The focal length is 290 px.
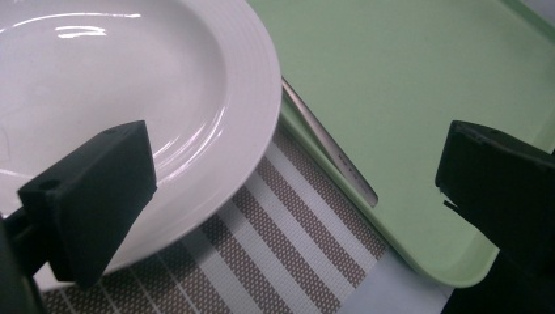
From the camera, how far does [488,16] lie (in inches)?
13.07

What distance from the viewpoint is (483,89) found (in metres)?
0.263

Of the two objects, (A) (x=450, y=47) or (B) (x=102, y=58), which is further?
(A) (x=450, y=47)

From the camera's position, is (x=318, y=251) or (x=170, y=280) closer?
(x=170, y=280)

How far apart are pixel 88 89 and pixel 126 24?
0.174 feet

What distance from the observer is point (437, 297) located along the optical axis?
16.6 cm

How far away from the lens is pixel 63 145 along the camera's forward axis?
5.59 inches

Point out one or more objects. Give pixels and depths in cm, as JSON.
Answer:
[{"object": "utensil", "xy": [331, 148], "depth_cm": 18.7}]

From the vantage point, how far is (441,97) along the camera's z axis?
0.793 ft

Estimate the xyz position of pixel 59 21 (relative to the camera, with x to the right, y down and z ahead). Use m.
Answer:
(-0.131, -0.081, 0.169)

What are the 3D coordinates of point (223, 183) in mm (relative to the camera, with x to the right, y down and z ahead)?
(-24, 12, 128)

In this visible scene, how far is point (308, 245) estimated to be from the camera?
0.522ft

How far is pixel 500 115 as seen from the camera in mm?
253

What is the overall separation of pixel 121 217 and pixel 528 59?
416 millimetres

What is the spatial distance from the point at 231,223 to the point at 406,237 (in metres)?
0.109

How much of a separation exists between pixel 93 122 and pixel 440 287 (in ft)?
0.722

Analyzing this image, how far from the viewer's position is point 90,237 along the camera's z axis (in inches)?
2.43

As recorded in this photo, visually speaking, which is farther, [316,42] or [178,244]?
[316,42]
